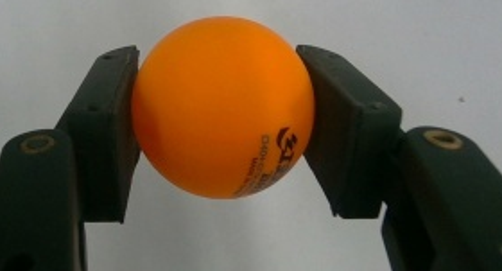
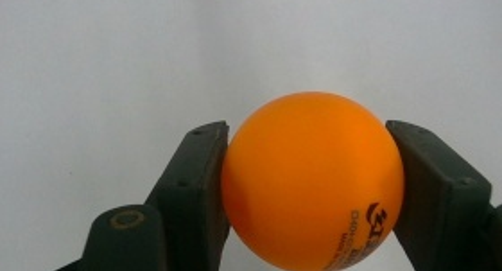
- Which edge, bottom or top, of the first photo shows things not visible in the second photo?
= bottom
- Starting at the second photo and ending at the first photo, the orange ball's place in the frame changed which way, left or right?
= left
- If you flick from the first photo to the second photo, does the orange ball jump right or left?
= right
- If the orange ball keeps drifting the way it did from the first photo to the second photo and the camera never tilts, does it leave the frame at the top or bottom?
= bottom
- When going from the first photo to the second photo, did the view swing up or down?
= up
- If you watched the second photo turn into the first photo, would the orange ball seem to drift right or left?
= left
